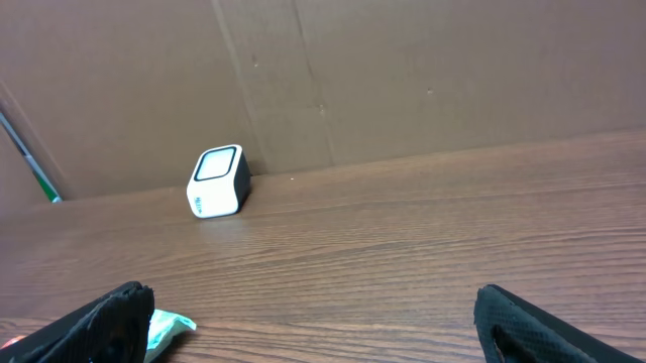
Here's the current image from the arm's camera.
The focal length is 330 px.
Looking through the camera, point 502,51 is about 50.2 cm away.
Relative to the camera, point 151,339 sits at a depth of 30.3 cm.
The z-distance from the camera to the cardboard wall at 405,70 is 54.7 cm.
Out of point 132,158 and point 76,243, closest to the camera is point 76,243.
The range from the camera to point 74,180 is 89.4 cm.
